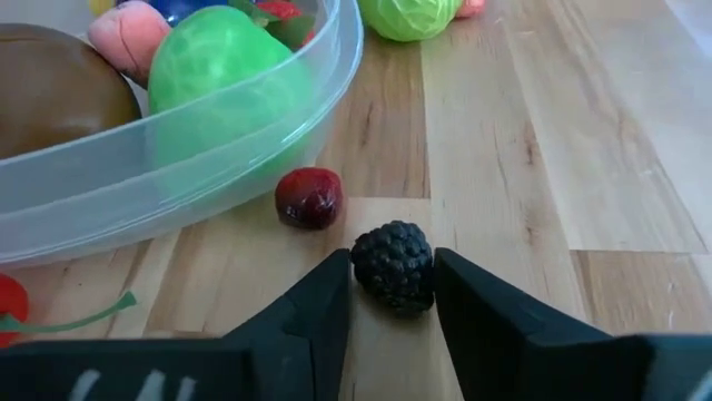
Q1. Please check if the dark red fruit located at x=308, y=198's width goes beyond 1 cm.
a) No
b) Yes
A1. b) Yes

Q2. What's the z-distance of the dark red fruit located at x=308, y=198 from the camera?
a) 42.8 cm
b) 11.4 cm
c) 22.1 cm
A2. b) 11.4 cm

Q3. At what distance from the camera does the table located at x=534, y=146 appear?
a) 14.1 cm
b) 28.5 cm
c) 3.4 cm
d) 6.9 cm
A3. a) 14.1 cm

